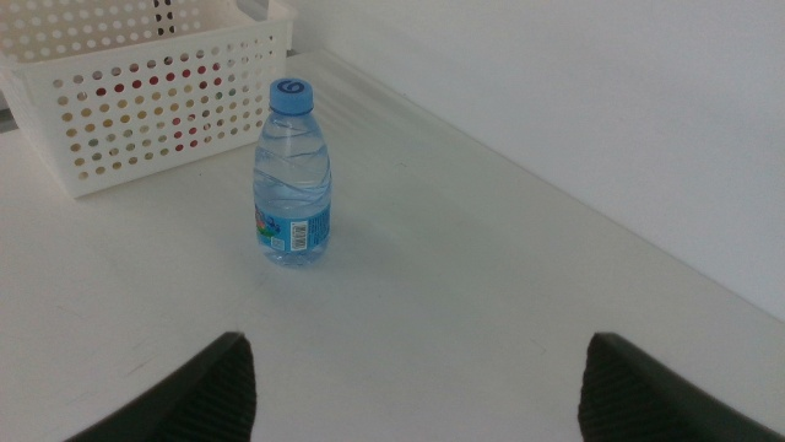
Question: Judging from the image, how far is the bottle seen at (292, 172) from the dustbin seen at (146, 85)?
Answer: 7.1in

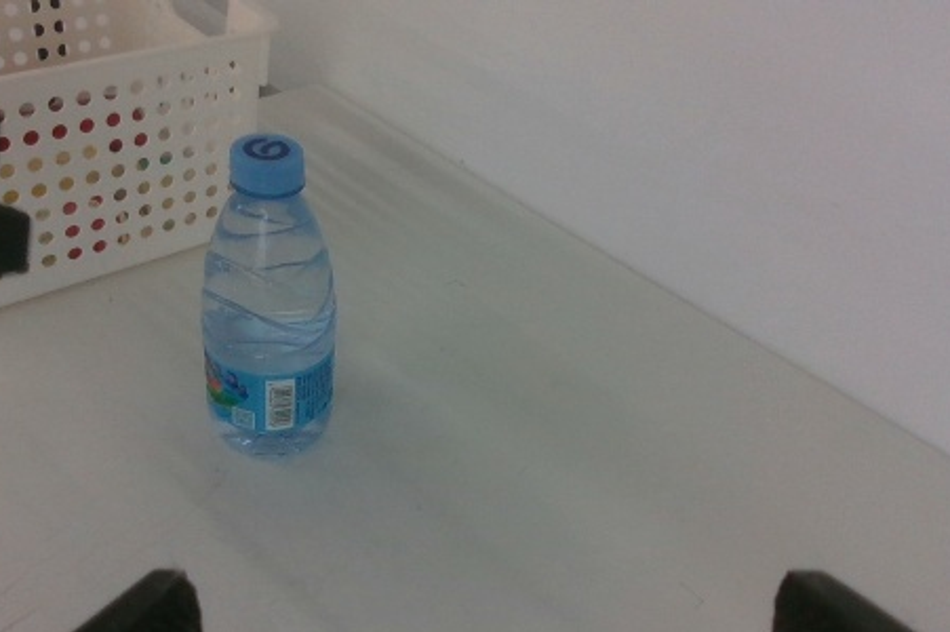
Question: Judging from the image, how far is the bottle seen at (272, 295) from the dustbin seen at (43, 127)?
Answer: 7.1in

